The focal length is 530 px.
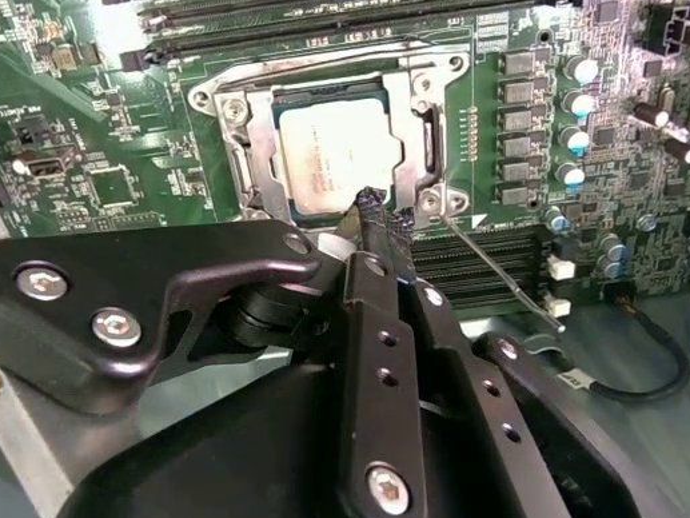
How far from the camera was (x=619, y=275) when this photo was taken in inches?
9.60

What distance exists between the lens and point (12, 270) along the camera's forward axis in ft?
0.229

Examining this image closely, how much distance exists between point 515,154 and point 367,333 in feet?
0.468

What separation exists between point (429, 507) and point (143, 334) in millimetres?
45

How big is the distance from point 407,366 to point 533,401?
33 millimetres

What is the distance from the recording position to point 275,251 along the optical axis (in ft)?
0.348

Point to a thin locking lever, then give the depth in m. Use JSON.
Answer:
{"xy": [511, 283], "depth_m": 0.236}

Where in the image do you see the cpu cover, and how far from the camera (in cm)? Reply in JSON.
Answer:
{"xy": [255, 136], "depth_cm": 19.7}

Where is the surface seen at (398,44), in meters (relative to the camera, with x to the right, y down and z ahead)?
(0.019, -0.075, 0.188)

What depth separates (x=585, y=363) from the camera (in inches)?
8.84

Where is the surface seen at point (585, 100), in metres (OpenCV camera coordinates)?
(0.087, -0.057, 0.194)

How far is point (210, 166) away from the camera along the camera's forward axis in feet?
0.687

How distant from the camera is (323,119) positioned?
7.60 inches

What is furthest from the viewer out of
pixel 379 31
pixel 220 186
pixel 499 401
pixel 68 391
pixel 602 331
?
pixel 602 331

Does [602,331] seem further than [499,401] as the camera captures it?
Yes

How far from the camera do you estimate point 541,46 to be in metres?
0.191

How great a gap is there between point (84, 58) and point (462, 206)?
154 millimetres

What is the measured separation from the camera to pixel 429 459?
79 millimetres

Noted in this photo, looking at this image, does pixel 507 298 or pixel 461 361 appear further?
pixel 507 298
